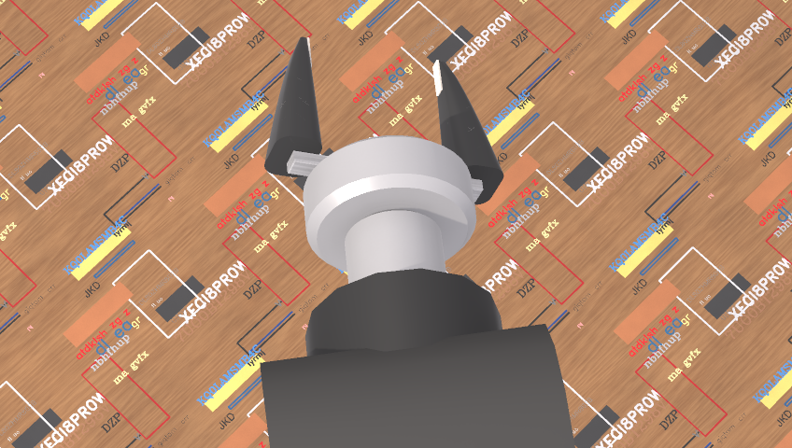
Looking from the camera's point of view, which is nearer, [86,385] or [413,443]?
[413,443]

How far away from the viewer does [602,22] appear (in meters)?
2.15

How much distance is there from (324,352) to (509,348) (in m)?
0.08

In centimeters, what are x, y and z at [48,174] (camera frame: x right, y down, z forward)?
(-29.6, -4.2, 209.7)

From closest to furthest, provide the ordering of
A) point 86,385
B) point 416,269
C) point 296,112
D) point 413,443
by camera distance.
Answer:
point 413,443 < point 416,269 < point 296,112 < point 86,385

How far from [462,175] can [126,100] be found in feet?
3.70

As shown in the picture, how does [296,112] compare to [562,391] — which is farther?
[296,112]

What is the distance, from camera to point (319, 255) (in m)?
1.04

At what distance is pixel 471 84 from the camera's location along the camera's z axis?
2126 millimetres

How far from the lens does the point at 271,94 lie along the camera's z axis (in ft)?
6.96

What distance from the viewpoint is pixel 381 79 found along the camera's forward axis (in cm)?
212.7

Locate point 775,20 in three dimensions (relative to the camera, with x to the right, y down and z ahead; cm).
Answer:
(33.0, -17.8, 214.7)

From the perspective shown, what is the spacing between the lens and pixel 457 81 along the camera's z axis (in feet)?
3.58

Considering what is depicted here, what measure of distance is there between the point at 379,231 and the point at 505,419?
124 millimetres

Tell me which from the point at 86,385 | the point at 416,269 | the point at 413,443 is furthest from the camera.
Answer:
the point at 86,385

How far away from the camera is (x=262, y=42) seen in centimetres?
213.9

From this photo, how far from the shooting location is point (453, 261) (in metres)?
2.07

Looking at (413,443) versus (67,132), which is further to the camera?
(67,132)

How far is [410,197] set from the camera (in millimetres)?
1012

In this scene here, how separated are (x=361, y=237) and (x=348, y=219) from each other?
0.01m

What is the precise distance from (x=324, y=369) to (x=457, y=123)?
6.81 inches

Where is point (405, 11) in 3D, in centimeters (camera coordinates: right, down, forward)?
(0.9, -18.5, 214.9)

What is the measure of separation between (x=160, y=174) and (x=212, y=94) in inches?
3.33
